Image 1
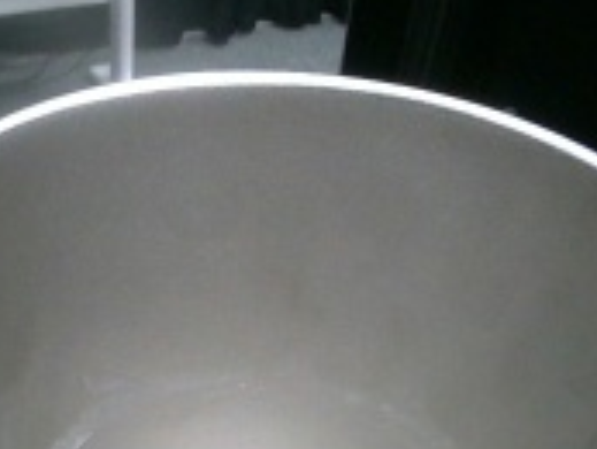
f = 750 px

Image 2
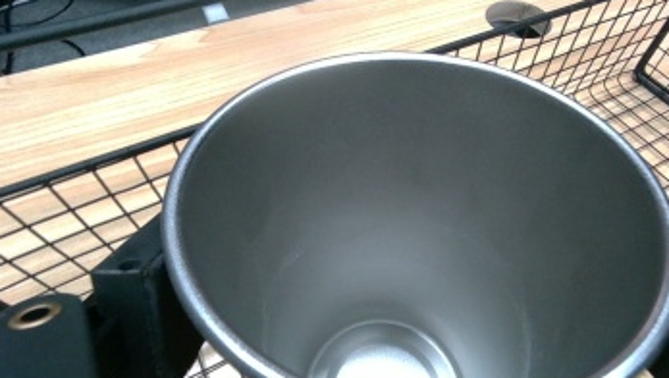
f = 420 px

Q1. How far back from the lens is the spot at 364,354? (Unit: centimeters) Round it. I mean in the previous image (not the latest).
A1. Depth: 13 cm.

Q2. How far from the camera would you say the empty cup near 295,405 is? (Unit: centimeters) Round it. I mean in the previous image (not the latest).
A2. Its depth is about 13 cm.

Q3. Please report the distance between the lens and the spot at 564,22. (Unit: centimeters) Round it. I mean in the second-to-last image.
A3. Around 135 cm.

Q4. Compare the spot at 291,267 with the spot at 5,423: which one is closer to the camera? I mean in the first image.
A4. The spot at 5,423 is nearer the lens.

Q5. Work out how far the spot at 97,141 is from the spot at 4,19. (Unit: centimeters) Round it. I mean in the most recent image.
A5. Looks like 157 cm.

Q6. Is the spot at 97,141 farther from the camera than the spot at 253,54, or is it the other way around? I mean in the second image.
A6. It's the spot at 253,54.

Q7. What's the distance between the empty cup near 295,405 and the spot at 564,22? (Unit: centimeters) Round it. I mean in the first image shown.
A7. It's about 134 cm.

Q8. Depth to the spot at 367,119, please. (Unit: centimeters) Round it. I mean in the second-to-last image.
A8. Somewhere near 11 cm.

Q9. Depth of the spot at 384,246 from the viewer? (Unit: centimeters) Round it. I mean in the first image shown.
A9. Roughly 12 cm.

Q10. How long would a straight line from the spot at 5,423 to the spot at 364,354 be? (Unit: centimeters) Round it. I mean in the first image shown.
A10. Looks like 6 cm.

